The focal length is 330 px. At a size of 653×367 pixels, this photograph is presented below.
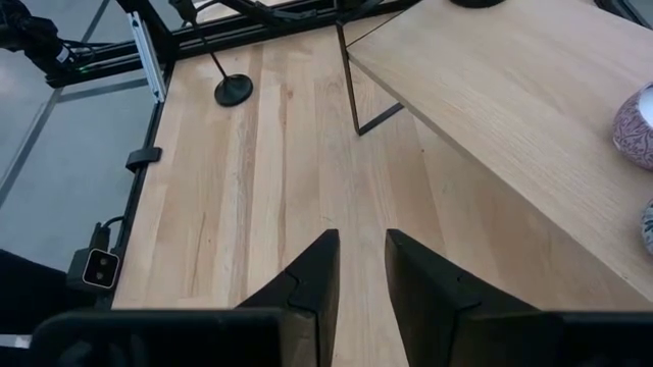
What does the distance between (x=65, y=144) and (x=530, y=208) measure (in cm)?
240.4

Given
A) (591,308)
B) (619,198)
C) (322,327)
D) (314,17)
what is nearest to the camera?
(322,327)

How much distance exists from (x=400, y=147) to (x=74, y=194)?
6.221ft

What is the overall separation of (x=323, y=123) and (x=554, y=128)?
1.000 ft

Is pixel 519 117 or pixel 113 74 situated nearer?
pixel 519 117

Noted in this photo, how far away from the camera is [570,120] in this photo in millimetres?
252

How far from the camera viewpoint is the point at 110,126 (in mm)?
1908

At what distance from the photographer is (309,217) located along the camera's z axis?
0.42m

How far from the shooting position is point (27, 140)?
2.02 metres

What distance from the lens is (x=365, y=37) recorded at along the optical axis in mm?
346

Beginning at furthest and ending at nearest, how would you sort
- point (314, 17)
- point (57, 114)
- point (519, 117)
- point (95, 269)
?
point (57, 114) → point (314, 17) → point (95, 269) → point (519, 117)

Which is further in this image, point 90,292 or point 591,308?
point 90,292

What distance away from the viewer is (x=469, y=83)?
0.949ft

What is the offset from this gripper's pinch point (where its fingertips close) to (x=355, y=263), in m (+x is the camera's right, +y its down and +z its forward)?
(0.021, 0.071, 0.272)

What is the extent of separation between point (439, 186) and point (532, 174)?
0.17 m

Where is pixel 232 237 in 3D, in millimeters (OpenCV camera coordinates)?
(-125, 67, 431)

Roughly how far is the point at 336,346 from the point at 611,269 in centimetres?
24.7

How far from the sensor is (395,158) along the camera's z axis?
0.44m

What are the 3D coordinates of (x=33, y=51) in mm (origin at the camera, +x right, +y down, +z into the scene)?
(-559, -255, 619)

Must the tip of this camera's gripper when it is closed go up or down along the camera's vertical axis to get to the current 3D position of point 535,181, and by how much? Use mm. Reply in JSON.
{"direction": "up", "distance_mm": 21}

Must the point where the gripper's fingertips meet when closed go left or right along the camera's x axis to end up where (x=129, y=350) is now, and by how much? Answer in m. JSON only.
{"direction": "left", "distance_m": 0.033}

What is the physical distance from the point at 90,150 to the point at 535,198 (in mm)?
2207

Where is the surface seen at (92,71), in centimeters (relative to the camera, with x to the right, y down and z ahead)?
(-48.3, -23.5, 67.0)

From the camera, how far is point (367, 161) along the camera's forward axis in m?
0.45

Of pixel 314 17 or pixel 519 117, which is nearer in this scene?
pixel 519 117

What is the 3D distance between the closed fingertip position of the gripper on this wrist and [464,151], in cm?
18.8

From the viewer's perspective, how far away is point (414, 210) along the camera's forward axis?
398 millimetres
